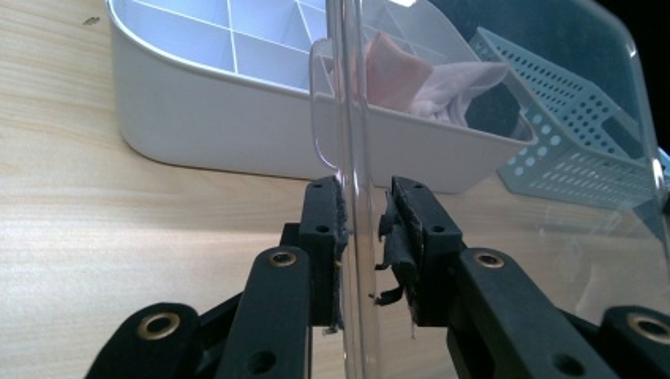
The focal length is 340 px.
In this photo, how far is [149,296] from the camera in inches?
6.17

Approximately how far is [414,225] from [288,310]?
3.9 cm

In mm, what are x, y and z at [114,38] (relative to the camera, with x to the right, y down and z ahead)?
(-96, -66, 148)

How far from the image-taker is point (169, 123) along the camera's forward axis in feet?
0.572

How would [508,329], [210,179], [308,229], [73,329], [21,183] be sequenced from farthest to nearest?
[210,179] → [21,183] → [73,329] → [308,229] → [508,329]

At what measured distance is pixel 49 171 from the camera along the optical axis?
17.0cm

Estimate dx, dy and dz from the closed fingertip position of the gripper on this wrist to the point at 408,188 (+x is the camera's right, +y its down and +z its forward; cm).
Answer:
(1.1, -0.8, -1.6)

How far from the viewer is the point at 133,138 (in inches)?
7.36

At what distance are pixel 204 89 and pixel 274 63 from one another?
97 mm

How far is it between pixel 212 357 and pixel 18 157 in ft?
0.585

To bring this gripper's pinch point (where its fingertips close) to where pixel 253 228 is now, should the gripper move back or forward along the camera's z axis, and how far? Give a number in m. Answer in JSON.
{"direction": "forward", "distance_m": 0.090}

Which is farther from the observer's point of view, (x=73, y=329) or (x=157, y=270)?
(x=157, y=270)

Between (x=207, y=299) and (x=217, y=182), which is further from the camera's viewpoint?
(x=217, y=182)

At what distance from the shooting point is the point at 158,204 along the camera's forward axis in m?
0.186

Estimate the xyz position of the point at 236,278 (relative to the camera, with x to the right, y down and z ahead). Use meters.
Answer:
(-0.052, 0.047, 0.180)

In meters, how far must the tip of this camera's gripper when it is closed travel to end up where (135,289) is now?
0.116

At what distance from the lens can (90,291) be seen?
0.485 ft

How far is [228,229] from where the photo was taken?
0.195 metres

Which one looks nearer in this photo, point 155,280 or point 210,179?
point 155,280

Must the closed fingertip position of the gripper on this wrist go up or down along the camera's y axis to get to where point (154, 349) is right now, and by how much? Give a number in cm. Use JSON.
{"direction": "down", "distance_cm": 1.7}

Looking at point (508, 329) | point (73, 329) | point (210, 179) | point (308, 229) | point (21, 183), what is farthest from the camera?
point (210, 179)

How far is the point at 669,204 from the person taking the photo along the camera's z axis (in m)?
0.257

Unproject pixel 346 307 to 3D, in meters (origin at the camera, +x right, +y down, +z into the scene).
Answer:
(0.003, 0.029, 0.085)

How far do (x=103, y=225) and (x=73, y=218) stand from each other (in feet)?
0.042

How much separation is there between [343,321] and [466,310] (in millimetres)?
30

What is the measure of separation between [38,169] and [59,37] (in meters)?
0.114

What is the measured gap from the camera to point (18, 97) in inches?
7.36
